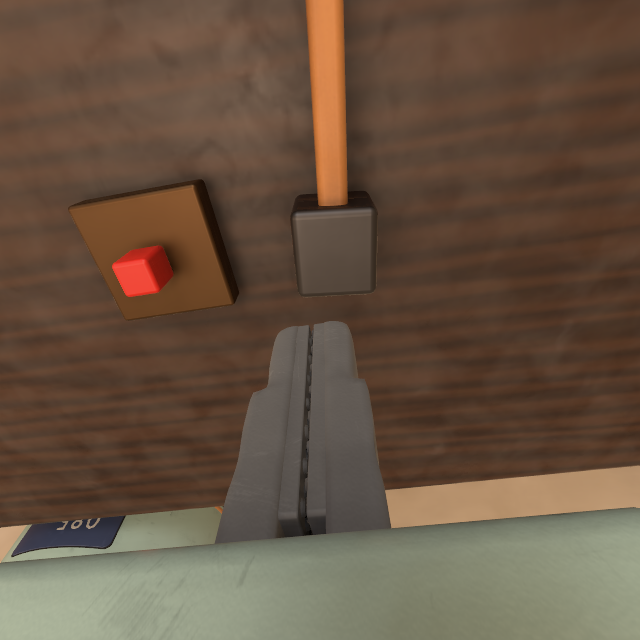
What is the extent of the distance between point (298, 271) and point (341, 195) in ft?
0.17

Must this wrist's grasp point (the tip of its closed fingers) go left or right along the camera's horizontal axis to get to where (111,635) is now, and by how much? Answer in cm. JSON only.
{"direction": "left", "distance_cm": 1.9}

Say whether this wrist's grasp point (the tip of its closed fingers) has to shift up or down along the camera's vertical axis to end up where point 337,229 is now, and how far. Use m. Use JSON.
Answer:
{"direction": "up", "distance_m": 0.048}

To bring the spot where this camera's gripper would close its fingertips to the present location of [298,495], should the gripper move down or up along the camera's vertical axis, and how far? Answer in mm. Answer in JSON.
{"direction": "down", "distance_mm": 35}

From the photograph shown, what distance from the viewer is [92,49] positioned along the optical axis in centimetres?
21.1

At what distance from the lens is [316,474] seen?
0.210ft

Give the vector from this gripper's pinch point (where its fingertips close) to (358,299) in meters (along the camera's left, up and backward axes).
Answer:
(-0.033, 0.012, -0.159)

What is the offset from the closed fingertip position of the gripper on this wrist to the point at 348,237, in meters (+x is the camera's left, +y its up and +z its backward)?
(-0.018, 0.044, -0.079)

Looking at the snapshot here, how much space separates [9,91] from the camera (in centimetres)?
22.2

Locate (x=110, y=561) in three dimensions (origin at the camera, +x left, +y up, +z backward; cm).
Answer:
(2.4, -2.8, -4.1)

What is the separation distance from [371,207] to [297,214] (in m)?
0.04

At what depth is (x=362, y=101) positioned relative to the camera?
22.3 cm

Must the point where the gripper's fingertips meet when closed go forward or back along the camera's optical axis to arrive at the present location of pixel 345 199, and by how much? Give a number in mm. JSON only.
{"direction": "forward", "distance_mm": 79}

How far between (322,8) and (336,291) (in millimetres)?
143

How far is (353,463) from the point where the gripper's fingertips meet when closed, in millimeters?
77

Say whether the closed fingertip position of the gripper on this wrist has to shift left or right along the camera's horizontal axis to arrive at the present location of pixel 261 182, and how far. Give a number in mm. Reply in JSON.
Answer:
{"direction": "left", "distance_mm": 39}

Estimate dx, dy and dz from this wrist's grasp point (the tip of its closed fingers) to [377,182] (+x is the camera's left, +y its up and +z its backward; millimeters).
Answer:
(-41, 90, -113)

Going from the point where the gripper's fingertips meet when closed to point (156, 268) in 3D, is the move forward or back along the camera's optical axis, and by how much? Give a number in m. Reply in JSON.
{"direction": "forward", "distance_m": 0.096}

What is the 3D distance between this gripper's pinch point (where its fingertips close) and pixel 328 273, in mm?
94

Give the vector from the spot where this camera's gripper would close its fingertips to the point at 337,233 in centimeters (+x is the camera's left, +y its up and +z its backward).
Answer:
(-1.2, 4.6, -7.8)
